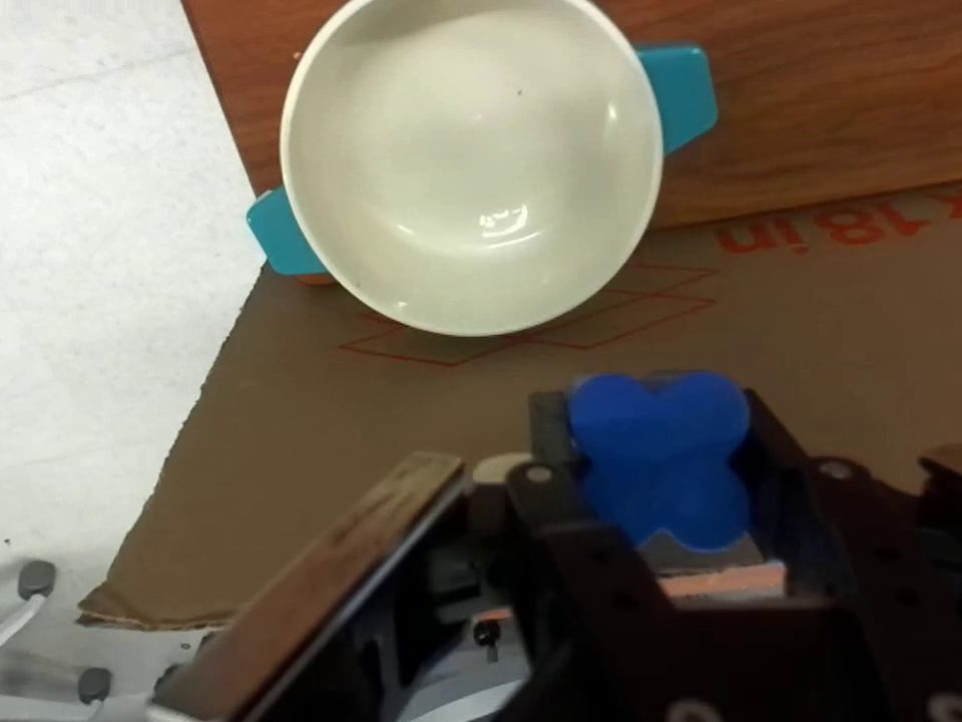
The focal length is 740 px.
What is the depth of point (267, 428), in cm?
25.6
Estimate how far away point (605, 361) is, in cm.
25.5
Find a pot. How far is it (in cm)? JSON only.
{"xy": [481, 171], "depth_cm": 28.2}
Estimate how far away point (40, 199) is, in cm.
111.8
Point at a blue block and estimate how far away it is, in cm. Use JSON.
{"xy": [660, 460], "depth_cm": 14.5}
